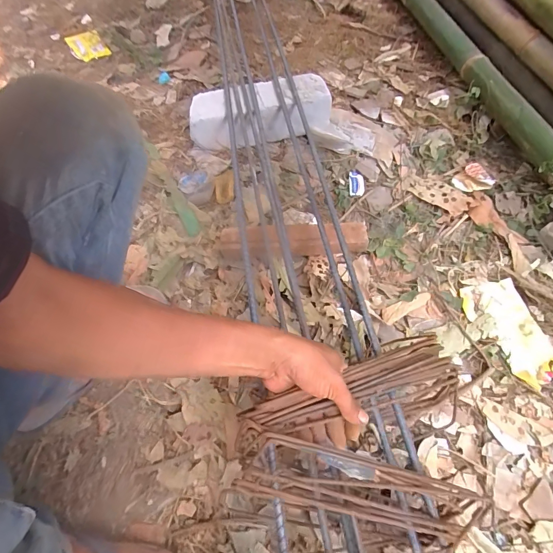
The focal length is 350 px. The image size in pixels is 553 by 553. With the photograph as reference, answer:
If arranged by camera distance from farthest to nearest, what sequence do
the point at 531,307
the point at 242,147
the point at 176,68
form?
the point at 176,68 → the point at 242,147 → the point at 531,307

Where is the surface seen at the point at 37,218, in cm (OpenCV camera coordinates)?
(-20.9, -5.2, 31.6)

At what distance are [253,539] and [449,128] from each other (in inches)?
35.27

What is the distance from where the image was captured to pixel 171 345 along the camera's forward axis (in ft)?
1.134

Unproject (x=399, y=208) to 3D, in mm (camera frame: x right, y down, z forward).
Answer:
(266, -147, 732)

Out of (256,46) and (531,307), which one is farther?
(256,46)

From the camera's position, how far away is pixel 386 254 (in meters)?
0.678

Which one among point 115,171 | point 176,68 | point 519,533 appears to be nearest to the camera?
point 115,171

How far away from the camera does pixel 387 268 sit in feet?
2.210

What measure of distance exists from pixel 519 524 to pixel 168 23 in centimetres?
148.5

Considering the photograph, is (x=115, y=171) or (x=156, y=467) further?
(x=156, y=467)

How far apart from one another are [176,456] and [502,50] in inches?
44.12

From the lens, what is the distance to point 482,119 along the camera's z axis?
2.658 feet

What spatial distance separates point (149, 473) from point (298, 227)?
46.5cm

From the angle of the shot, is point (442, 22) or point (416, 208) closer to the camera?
point (416, 208)

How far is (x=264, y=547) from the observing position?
1.547 ft

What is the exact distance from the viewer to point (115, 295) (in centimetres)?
33.6

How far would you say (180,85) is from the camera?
0.963 metres

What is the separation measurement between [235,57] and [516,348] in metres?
0.948

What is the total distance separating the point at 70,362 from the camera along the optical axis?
32.3 cm

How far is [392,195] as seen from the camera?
0.752 m

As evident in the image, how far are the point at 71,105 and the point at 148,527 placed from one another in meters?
0.511

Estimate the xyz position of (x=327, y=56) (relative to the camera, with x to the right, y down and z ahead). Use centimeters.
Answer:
(16.0, -68.5, 104.0)
